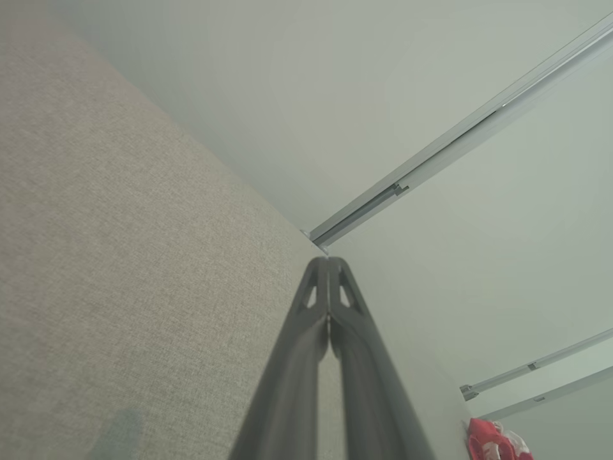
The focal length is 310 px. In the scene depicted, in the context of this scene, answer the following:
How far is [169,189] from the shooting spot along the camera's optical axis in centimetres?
27.7

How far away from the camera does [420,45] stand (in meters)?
0.554

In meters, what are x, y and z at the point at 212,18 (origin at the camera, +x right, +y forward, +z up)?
(-0.153, 0.532, 0.345)

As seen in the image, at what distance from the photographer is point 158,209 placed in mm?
251

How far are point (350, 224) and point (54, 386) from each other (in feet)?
2.199

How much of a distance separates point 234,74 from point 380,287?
0.630 metres

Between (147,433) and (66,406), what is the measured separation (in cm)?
3.9

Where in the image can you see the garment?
[494, 445]

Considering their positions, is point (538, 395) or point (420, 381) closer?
point (420, 381)

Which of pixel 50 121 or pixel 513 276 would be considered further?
pixel 513 276

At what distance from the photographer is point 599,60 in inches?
21.39

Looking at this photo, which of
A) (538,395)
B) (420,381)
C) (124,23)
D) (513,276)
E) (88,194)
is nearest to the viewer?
(88,194)

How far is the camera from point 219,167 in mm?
388

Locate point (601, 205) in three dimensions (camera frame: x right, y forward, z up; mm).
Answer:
(747, 726, 65)

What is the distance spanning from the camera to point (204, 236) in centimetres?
27.3

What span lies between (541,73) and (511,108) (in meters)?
0.077

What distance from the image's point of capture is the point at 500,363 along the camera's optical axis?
1.066m

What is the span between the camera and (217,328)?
223 millimetres
